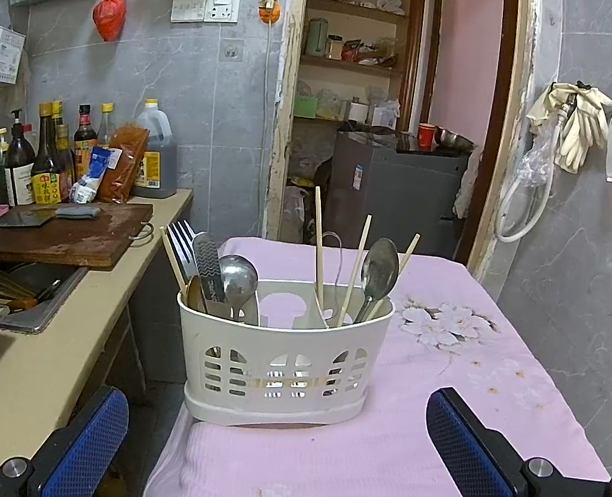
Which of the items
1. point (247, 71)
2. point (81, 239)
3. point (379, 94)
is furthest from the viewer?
point (379, 94)

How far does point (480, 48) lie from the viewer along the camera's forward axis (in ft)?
4.478

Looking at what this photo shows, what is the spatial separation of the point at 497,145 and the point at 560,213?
0.302 metres

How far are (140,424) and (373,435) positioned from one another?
100.7cm

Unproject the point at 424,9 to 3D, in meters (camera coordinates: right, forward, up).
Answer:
(0.740, 1.799, 1.468)

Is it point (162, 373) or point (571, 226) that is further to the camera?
point (162, 373)

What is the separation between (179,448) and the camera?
0.311 meters

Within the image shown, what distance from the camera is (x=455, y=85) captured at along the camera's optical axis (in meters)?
1.633

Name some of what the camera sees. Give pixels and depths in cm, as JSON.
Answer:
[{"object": "utensil caddy", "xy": [283, 347], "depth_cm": 27.9}]

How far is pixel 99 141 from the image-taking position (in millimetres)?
838

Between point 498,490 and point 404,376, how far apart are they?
1.223 feet

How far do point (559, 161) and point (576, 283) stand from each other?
340mm

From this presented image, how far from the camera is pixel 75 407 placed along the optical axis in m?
0.298

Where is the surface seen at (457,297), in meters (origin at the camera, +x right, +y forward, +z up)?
(0.275, 0.616, -0.083)

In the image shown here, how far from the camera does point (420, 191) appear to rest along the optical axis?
143.0 centimetres

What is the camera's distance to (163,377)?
3.946 feet

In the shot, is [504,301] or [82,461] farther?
[504,301]

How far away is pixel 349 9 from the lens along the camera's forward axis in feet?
6.246
